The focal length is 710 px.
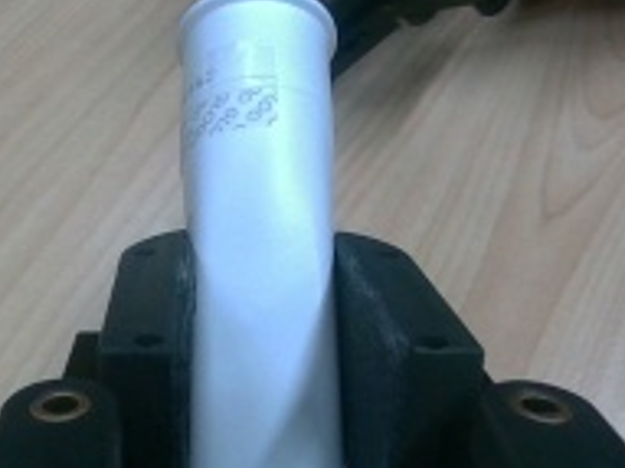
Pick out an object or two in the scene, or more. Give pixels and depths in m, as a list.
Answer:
- white plastic tube (256, 204): 0.100 m

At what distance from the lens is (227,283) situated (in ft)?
0.315

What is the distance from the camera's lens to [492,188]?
218mm

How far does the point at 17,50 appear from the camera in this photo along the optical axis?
24.2 centimetres

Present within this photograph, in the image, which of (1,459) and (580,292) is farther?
(580,292)

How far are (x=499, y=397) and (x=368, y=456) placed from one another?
1.8 centimetres

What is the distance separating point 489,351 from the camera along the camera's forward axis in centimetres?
18.6

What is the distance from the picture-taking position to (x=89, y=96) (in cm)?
23.0

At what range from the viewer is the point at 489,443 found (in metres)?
0.073

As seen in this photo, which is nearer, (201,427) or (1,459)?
(1,459)

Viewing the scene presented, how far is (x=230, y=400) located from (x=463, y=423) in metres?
0.029

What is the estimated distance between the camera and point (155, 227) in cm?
20.1

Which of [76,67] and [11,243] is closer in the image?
[11,243]

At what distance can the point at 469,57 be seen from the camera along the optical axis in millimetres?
250

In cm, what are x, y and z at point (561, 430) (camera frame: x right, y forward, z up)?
(2.4, 7.3, -1.9)

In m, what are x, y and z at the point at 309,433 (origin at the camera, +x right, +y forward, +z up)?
(-0.001, 0.090, -0.025)

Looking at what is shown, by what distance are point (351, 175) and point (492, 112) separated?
52 mm

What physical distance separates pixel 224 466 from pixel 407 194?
0.138m
